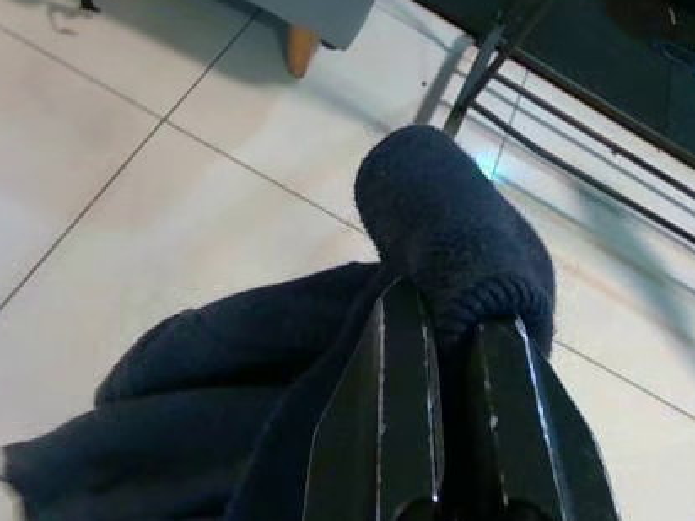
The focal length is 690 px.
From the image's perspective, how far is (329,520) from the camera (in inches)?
2.70

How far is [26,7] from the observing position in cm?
108.0

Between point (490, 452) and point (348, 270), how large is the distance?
2.89 inches

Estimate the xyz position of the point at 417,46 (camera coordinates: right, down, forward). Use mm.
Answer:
(140, -430, 1345)

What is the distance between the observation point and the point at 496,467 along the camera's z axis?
2.75 inches

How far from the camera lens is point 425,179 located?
0.11 metres

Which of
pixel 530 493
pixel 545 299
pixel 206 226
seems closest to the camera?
pixel 530 493

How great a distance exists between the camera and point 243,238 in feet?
3.38

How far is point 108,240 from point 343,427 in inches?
37.11

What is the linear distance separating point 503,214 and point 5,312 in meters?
0.90

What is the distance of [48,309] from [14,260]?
78mm

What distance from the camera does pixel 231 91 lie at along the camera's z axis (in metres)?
1.15

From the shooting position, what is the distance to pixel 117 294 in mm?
932

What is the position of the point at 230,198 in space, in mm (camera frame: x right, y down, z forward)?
(-176, -96, 1051)

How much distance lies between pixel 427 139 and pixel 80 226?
36.23 inches

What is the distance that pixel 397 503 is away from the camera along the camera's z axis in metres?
0.07

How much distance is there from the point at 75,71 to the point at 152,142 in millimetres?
163

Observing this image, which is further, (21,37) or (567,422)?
(21,37)

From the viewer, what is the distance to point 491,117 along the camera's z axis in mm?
1346

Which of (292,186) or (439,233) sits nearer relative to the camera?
(439,233)

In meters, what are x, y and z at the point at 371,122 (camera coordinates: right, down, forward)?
(0.044, -0.249, 1.222)

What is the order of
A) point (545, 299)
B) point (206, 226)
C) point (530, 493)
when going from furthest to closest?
point (206, 226) > point (545, 299) > point (530, 493)

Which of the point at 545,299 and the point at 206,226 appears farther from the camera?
the point at 206,226
